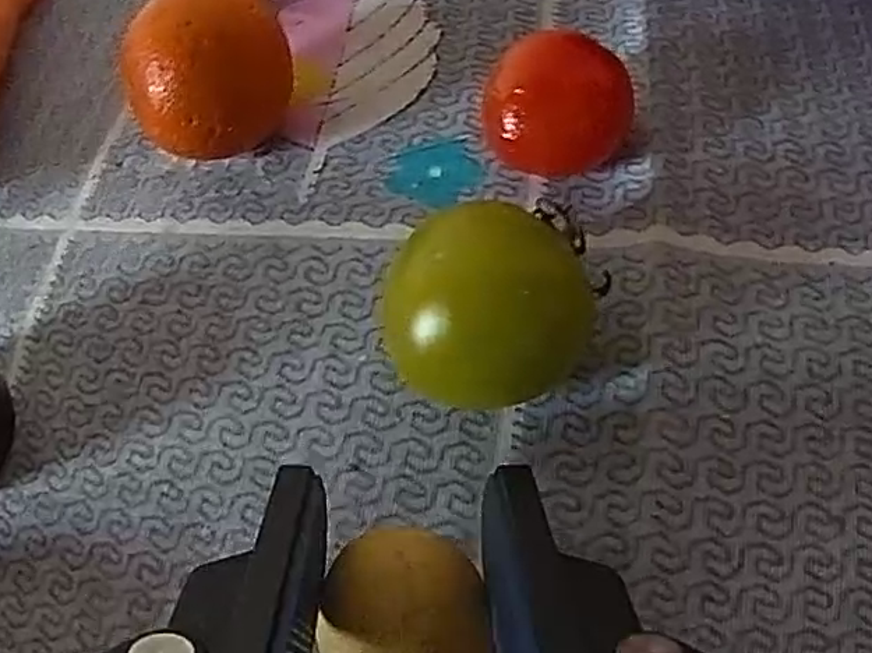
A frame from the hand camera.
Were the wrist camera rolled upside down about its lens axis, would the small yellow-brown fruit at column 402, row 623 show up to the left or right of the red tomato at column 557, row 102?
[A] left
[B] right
B

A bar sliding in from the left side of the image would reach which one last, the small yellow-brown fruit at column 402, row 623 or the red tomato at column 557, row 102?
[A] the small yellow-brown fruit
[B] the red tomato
B

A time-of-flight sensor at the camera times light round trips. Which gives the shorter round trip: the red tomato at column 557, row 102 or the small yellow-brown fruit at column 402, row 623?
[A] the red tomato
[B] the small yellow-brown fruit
B

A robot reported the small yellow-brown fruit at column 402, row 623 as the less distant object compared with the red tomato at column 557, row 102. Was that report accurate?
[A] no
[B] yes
B

